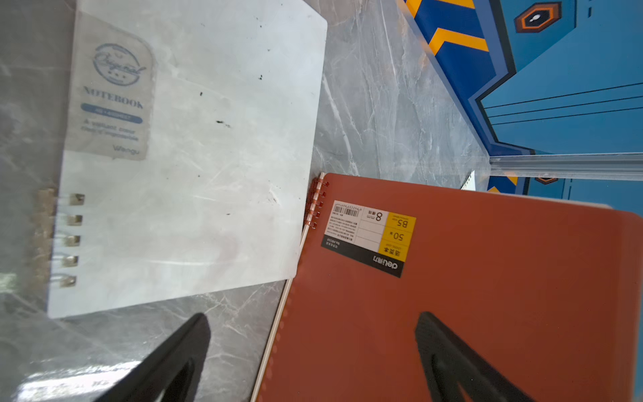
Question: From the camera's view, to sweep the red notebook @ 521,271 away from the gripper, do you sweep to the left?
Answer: no

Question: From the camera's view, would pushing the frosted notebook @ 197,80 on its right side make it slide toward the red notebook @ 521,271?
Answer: no

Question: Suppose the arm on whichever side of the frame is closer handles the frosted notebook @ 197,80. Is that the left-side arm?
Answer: yes

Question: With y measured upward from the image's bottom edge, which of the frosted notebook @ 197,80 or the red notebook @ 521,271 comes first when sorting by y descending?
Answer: the frosted notebook

